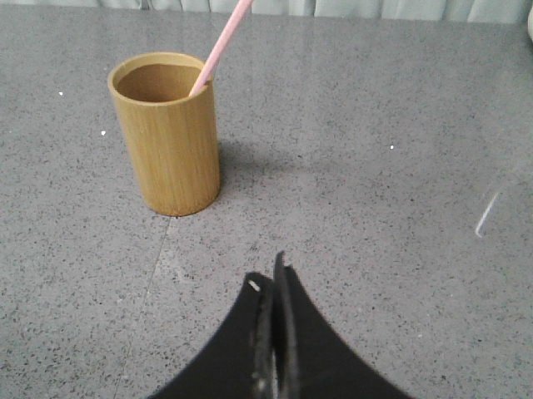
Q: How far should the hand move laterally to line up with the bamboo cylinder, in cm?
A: 7.9 to the left
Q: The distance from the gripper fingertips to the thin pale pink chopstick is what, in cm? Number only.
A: 22.5
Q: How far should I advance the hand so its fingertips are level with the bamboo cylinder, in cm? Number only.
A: 22.0
